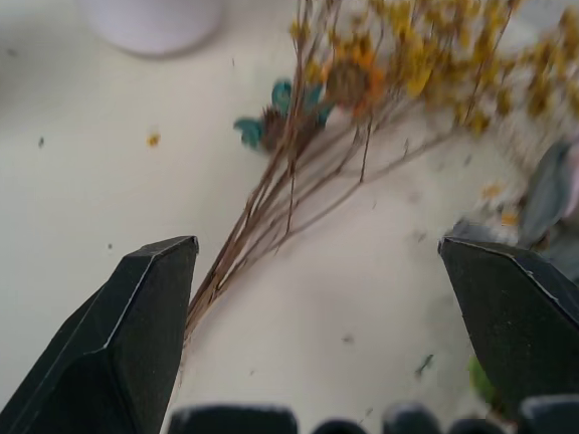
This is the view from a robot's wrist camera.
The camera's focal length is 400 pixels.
- Given point (239, 345) and point (260, 410), return the one closer to the camera.
- It looks like point (260, 410) is nearer.
- What is the range offset of point (86, 0) behind point (538, 335)?
- I'd say 0.142 m.
- Point (388, 194) — depth?
- Approximately 0.219 m.
